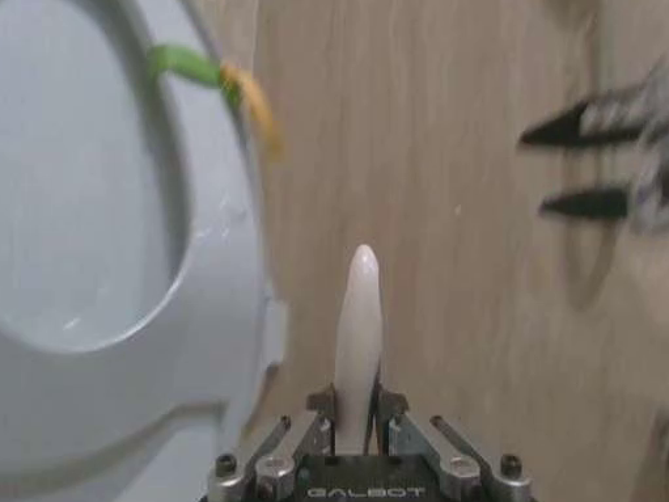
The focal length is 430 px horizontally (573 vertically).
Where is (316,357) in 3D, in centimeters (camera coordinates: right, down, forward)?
(-3.6, 15.4, 81.8)

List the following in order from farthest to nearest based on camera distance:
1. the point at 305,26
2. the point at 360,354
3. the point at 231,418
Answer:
the point at 305,26 > the point at 231,418 > the point at 360,354

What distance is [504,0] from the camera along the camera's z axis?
70.0cm

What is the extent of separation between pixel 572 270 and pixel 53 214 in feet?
2.047

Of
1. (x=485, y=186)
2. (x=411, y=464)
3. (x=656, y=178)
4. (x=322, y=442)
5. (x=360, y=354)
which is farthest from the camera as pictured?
(x=485, y=186)

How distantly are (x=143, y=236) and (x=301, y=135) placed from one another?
1.749 feet

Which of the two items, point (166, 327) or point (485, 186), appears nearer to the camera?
point (166, 327)

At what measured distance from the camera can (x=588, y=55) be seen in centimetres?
61.3

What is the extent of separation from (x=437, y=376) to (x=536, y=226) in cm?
22.9

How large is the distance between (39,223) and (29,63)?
11.7cm

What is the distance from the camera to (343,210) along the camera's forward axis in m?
0.832

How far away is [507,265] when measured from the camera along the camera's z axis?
0.640 metres

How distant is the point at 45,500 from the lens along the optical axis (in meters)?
0.329

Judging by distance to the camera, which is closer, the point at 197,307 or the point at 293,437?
the point at 293,437

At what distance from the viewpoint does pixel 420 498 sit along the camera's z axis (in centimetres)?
11.5

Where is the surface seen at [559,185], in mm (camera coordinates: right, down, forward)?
(330, -71, 620)

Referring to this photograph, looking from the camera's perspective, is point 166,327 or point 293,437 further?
point 166,327

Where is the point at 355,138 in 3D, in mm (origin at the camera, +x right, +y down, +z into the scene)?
(41, -164, 842)

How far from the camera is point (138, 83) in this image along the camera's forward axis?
47.1 centimetres

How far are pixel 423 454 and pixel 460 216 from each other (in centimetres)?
59.1

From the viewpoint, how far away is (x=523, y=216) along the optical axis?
0.638m

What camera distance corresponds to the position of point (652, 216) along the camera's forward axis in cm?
31.9

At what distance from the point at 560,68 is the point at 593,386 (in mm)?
347
